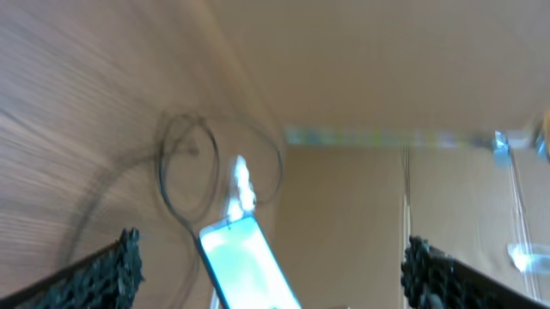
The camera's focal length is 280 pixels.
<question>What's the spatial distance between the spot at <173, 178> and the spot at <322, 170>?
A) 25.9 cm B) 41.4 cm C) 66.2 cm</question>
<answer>C) 66.2 cm</answer>
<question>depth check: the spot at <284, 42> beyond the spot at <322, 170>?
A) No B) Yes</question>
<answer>A) No</answer>
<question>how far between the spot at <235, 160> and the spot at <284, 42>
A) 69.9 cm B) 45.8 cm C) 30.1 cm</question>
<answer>C) 30.1 cm</answer>
